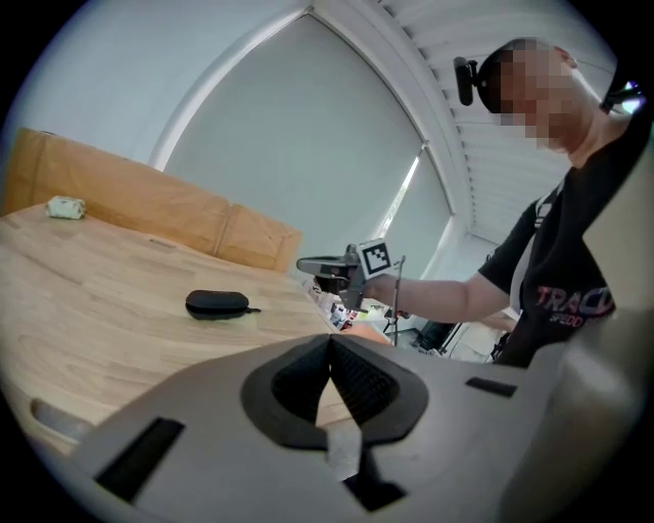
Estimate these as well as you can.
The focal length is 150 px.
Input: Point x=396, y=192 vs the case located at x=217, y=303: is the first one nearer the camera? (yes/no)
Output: no
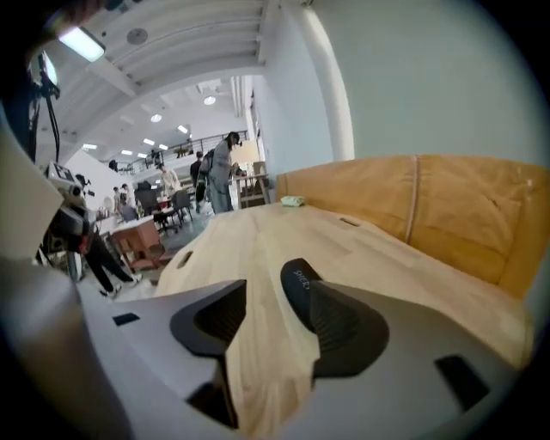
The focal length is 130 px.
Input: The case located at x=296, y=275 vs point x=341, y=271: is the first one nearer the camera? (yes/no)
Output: yes
